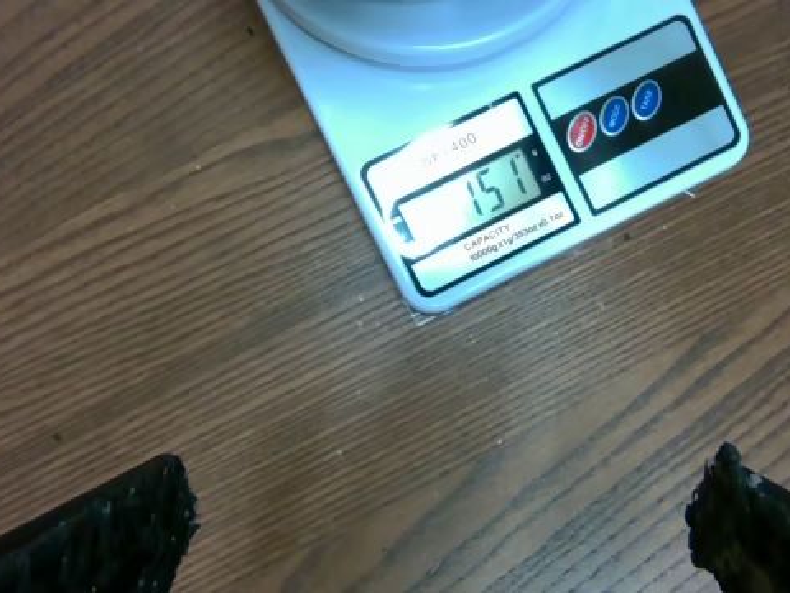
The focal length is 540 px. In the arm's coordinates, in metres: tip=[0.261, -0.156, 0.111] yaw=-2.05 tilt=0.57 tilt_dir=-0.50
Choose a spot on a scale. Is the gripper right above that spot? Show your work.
Scale: at (469, 196)
Going straight down, the gripper lands at: (448, 416)
Gap right in the picture ≈ 0.007 m
Gap up in the picture ≈ 0.085 m
Picture right, in the arm's axes = (cos(yaw), sin(yaw)) = (cos(-2.05), sin(-2.05)) = (-0.461, -0.887)
Picture up, in the arm's axes = (-sin(yaw), cos(yaw)) = (0.887, -0.461)
Move = gap right × picture right + gap up × picture up = 0.007 × (-0.461, -0.887) + 0.085 × (0.887, -0.461) = (0.072, -0.045) m
Target = tip + move = (0.261, -0.156) + (0.072, -0.045) = (0.333, -0.201) m
Distance to move = √(0.072² + (-0.045)²) = 0.085 m
Lined up (within 0.02 m)? 0.085 ≥ 0.02, so no
